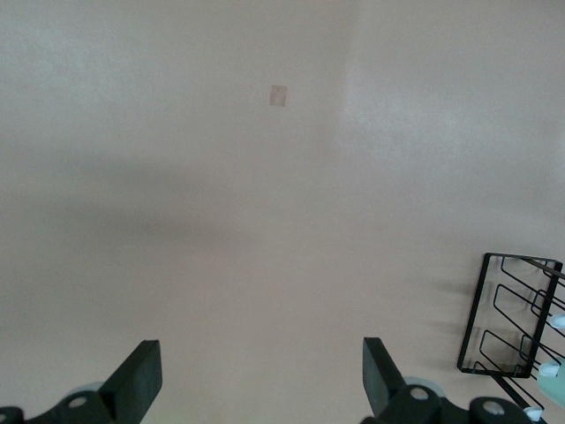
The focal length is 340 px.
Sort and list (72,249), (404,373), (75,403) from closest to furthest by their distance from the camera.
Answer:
(75,403), (72,249), (404,373)

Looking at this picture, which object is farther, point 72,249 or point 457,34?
point 72,249

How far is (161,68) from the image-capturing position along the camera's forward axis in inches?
19.94

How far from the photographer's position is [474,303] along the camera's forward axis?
1.951 ft

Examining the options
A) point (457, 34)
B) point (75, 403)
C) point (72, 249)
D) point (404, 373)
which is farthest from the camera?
point (404, 373)

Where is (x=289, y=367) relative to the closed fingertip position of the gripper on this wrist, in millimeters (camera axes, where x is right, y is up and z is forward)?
(17, -213, 453)

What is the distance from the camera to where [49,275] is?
1.875ft

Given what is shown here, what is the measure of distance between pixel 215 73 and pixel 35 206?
1.179ft

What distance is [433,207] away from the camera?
1.837ft

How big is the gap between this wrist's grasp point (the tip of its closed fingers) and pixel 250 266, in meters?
0.41

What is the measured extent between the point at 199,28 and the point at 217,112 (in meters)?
0.12

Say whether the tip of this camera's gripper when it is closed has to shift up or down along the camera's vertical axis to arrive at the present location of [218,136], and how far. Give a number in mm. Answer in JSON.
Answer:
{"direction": "up", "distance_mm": 185}

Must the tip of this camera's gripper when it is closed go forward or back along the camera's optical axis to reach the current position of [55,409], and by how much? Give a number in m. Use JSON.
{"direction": "back", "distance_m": 0.063}

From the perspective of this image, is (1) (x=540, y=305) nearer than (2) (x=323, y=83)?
No

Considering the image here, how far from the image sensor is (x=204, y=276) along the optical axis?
0.58 m

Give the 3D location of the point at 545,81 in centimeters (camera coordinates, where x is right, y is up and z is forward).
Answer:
(39.9, 20.6, 52.2)

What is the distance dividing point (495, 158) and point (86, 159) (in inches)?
25.55

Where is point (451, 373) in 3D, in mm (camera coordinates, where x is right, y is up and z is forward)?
(307, -290, 627)

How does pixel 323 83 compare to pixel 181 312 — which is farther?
pixel 181 312

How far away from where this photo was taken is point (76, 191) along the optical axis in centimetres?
54.3

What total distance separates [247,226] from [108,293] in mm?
268

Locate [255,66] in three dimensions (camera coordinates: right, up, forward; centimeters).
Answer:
(-4.4, 22.3, 50.8)

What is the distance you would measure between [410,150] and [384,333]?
320mm

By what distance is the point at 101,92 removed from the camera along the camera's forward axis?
51.2 cm

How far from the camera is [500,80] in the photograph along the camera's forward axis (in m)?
0.52

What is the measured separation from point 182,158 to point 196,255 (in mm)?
160

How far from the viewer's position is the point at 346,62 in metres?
0.51
